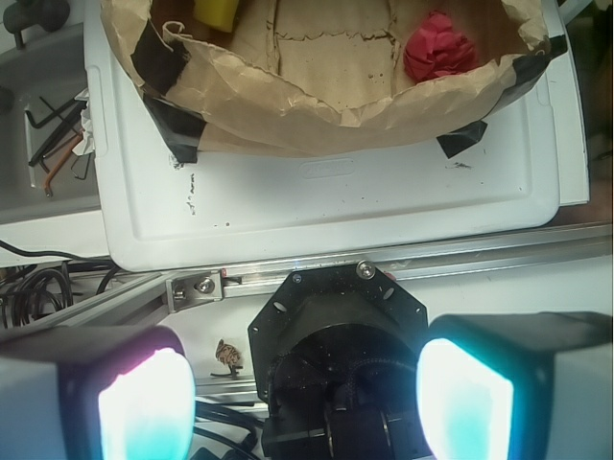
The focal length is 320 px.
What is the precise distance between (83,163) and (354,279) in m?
0.36

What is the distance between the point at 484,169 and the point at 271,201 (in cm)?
19.2

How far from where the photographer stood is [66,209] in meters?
0.31

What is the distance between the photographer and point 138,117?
0.29m

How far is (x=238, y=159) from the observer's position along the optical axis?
286mm

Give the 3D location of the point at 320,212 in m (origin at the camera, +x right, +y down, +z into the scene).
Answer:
(0.026, -0.019, 0.282)

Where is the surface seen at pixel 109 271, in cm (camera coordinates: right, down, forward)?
(-17.9, 3.7, 30.6)

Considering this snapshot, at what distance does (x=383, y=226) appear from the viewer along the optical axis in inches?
10.92

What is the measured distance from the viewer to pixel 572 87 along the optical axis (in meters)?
0.27

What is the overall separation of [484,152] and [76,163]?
45.8cm

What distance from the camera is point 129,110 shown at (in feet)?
0.96

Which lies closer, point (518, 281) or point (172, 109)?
point (172, 109)

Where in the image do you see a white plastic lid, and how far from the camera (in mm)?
(336, 212), 281 mm

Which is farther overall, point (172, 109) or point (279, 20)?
point (279, 20)

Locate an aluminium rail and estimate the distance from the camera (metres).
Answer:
[403, 264], 0.283 metres

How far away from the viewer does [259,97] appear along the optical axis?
15.1 cm

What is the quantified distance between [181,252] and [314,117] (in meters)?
0.19

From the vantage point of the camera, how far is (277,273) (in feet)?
0.94

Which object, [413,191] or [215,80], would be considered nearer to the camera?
[215,80]

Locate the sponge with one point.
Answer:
(213, 11)
